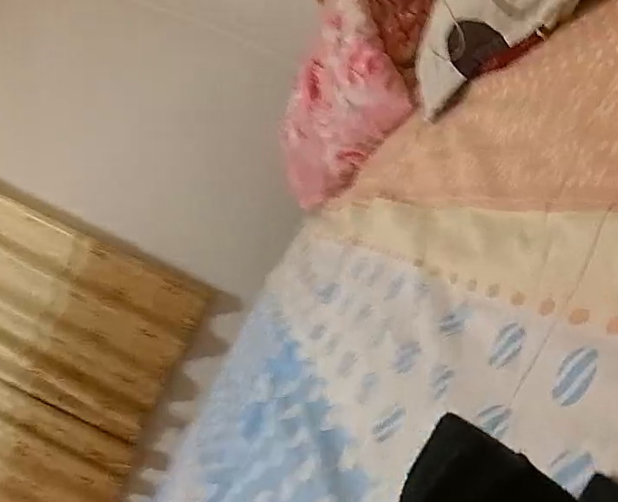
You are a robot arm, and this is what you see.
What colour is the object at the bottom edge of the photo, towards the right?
It is black.
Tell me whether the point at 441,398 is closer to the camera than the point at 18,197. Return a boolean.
True
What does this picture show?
A tilted view of a bed with a patterned sheet, a pink floral item and other things at its far edge, a plain wall, and yellowish-brown curtain-like fabric on the left.
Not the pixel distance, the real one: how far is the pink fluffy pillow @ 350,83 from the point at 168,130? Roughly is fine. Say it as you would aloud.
One hundred forty-three centimetres.
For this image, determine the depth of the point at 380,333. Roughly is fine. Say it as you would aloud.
Forty-seven centimetres.
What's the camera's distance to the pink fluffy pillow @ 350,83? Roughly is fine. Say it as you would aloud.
Ninety-four centimetres.
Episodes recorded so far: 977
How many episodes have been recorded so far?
977 episodes
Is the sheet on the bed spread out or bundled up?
The sheet is spread out over the bed.
